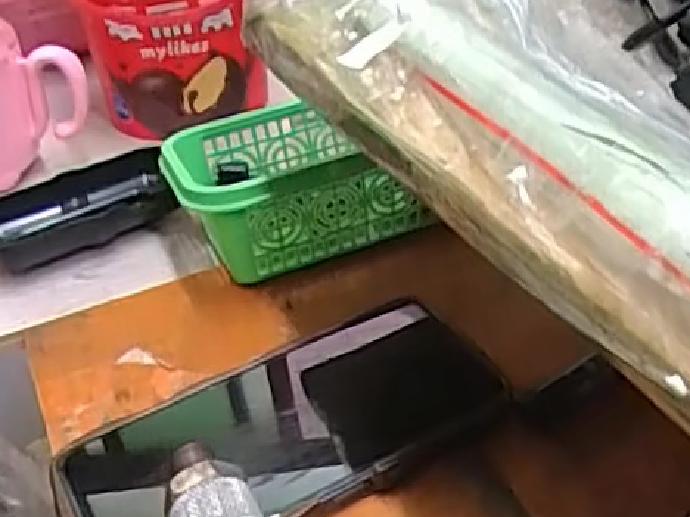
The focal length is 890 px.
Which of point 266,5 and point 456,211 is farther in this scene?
point 266,5

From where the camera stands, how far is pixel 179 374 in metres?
0.385

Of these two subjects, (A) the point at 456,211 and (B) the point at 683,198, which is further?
(A) the point at 456,211

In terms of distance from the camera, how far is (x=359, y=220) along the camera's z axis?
17.04 inches

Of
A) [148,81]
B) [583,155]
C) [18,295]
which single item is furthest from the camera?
[148,81]

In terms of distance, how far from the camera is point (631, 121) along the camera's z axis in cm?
22.0

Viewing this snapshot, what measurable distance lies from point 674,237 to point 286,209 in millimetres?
243

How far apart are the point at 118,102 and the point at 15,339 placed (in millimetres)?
187

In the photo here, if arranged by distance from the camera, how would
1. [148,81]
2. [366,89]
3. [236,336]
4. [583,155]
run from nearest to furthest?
[583,155], [366,89], [236,336], [148,81]

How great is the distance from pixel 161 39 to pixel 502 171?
0.339 m

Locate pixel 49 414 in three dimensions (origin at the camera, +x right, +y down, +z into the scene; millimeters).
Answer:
(-122, 64, 376)

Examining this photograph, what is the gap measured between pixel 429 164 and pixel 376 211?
0.595 ft

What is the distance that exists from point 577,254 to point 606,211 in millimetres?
12

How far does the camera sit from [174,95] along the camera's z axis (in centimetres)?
54.2

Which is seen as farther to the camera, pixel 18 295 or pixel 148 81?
pixel 148 81

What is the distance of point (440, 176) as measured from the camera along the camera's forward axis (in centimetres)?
24.9

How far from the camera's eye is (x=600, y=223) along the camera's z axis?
0.204m

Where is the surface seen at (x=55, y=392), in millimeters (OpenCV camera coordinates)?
(-123, 57, 386)

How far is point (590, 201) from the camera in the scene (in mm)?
209

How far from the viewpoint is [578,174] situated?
0.216 meters

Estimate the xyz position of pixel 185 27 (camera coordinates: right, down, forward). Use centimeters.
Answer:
(-9.3, -13.4, 51.4)

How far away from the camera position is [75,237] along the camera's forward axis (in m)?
0.478

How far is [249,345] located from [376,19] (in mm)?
154
